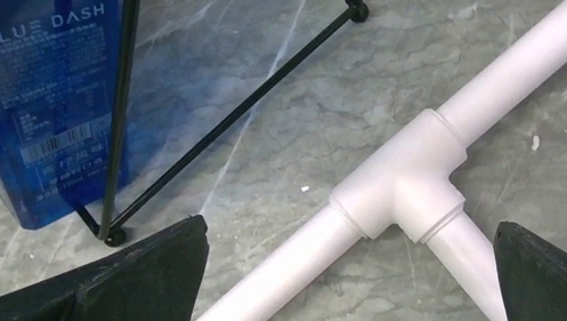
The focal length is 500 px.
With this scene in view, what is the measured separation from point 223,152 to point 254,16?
85 mm

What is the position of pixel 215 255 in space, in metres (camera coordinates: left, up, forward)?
(0.038, -0.054, 0.293)

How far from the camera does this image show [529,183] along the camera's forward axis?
24.7cm

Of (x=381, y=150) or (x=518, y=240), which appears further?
(x=381, y=150)

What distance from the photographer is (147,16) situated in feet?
1.09

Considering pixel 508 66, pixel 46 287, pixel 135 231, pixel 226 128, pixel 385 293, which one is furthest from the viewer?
pixel 135 231

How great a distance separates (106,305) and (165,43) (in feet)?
0.82

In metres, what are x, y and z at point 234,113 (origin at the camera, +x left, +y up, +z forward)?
(0.026, 0.026, 0.286)

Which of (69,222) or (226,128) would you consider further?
(69,222)

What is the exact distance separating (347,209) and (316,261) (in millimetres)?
31

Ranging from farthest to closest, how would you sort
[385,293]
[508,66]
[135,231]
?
1. [135,231]
2. [385,293]
3. [508,66]

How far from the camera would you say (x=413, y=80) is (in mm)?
275

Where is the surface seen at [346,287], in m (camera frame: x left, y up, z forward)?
(-0.035, -0.069, 0.268)

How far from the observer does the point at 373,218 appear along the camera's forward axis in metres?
0.24

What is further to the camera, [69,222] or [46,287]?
[69,222]

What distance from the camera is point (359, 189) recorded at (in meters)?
0.24

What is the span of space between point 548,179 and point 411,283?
0.303 ft

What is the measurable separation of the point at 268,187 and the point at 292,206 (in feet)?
0.06

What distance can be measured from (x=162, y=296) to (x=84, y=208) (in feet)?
0.65

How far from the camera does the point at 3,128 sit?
0.21 meters

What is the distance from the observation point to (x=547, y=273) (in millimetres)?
98

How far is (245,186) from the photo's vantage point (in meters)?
0.29

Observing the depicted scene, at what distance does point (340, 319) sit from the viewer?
266mm
